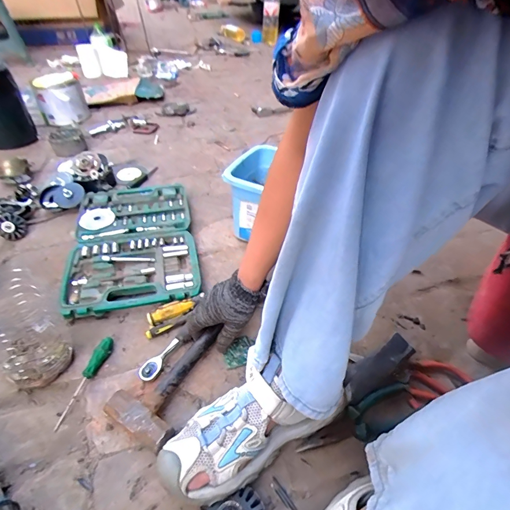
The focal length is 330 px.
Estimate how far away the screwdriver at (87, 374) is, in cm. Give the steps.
Edge pixels: (113, 341), (54, 427)
True span parallel to the image plane: about 15.8 cm
Apparent span = sqrt((113 - 54)^2 + (427 - 341)^2) = 104 px
Distance = focal length * true span / apparent span = 330 * 15.8 / 104 = 50.1 cm
